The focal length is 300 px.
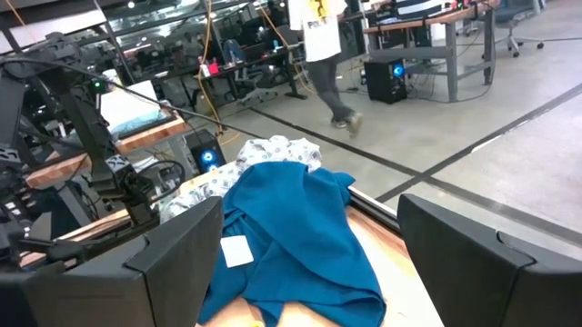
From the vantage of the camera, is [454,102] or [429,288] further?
[454,102]

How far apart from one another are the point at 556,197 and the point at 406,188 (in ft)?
2.534

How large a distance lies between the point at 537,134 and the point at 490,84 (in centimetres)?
130.3

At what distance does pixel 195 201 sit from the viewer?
24.46 inches

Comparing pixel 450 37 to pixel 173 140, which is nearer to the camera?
pixel 173 140

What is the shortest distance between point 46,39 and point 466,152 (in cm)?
243.5

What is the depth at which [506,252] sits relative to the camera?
0.215 ft

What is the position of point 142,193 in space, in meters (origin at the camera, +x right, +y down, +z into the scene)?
(-0.320, 0.065, 0.644)

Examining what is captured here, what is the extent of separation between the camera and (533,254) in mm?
64

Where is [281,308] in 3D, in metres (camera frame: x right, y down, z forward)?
(-0.010, 0.193, 0.395)

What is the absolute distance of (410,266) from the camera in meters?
0.408

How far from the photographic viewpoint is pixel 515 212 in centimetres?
158.2

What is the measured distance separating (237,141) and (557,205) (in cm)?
298.2

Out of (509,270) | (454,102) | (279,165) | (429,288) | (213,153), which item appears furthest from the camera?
(454,102)

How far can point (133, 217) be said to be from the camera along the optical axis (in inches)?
25.64

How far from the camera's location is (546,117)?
7.565 feet

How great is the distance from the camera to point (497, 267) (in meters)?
0.065

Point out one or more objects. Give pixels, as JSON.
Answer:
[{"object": "person", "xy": [323, 54]}]
